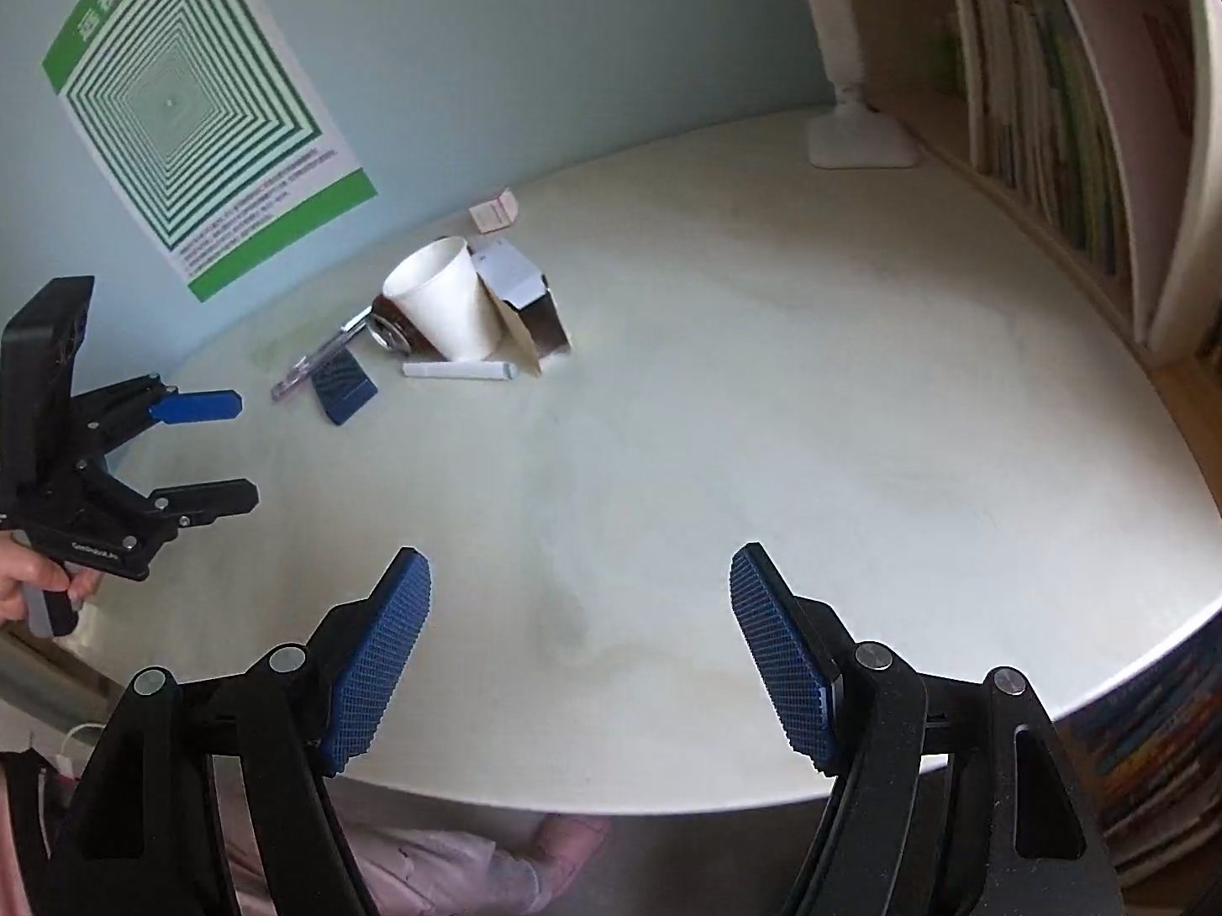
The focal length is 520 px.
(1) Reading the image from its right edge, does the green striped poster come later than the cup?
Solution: Yes
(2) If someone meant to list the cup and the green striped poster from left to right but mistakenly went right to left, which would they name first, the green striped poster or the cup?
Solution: The cup
